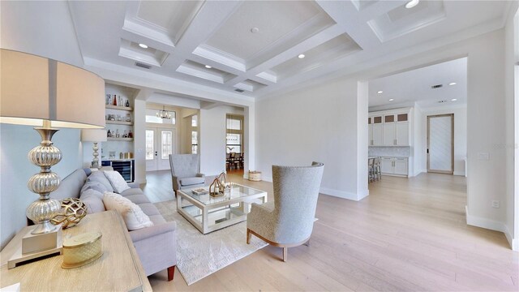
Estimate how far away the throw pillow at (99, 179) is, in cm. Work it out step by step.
Edge pixels: (87, 178), (113, 189)
Physical size ≈ 41.0 cm
Size in pixels = sqrt((113 - 87)^2 + (189 - 178)^2) = 28 px
Focal length ≈ 190 px
Distance from the camera = focal length * physical size / size in pixels = 190 * 41.0 / 28 = 278.2 cm
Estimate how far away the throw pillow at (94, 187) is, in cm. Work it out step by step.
Edge pixels: (81, 188), (111, 190)
Physical size ≈ 34.1 cm
Size in pixels = sqrt((111 - 81)^2 + (190 - 188)^2) = 30 px
Distance from the camera = focal length * physical size / size in pixels = 190 * 34.1 / 30 = 216.0 cm
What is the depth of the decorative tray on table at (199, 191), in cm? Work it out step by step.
Edge pixels: (192, 191), (208, 190)
Physical size ≈ 28.1 cm
Size in pixels = sqrt((208 - 192)^2 + (191 - 190)^2) = 16 px
Distance from the camera = focal length * physical size / size in pixels = 190 * 28.1 / 16 = 333.7 cm
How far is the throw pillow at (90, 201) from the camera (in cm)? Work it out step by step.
Edge pixels: (79, 198), (102, 198)
Physical size ≈ 19.8 cm
Size in pixels = 102 - 79 = 23 px
Distance from the camera = focal length * physical size / size in pixels = 190 * 19.8 / 23 = 163.6 cm
